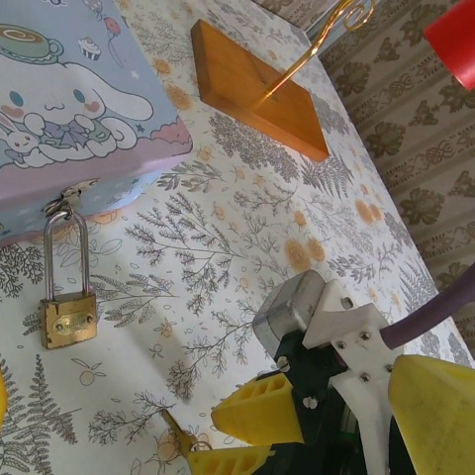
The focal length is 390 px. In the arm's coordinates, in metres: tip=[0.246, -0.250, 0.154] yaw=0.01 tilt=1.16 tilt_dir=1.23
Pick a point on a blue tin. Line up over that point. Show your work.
Blue tin: at (18, 120)
Spot straight below the gripper: (20, 435)
Error right in the picture ≈ -0.051 m
Error up in the picture ≈ 0.116 m
Picture right, in the arm's axes = (cos(yaw), sin(yaw)) = (cos(0.01), sin(0.01)) = (1.000, 0.010)
Picture up, in the arm's axes = (-sin(yaw), cos(yaw)) = (-0.010, 1.000)
Move = error right · picture right + error up · picture up = -0.051 · (1.000, 0.010) + 0.116 · (-0.010, 1.000) = (-0.052, 0.115) m
Goal = tip + move = (0.246, -0.250) + (-0.052, 0.115) = (0.194, -0.135) m
Length of the move = √((-0.052)² + 0.115²) = 0.126 m
Lined up already (within 0.02 m)? 0.126 ≥ 0.02, so no
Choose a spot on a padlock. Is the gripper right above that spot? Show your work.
Padlock: at (67, 318)
Spot straight below the gripper: (20, 435)
Error right in the picture ≈ 0.007 m
Error up in the picture ≈ 0.056 m
Picture right, in the arm's axes = (cos(yaw), sin(yaw)) = (cos(0.01), sin(0.01)) = (1.000, 0.010)
Picture up, in the arm's axes = (-sin(yaw), cos(yaw)) = (-0.010, 1.000)
Move = error right · picture right + error up · picture up = 0.007 · (1.000, 0.010) + 0.056 · (-0.010, 1.000) = (0.006, 0.056) m
Goal = tip + move = (0.246, -0.250) + (0.006, 0.056) = (0.252, -0.194) m
Length of the move = √(0.006² + 0.056²) = 0.056 m
Lined up (within 0.02 m)? 0.056 ≥ 0.02, so no
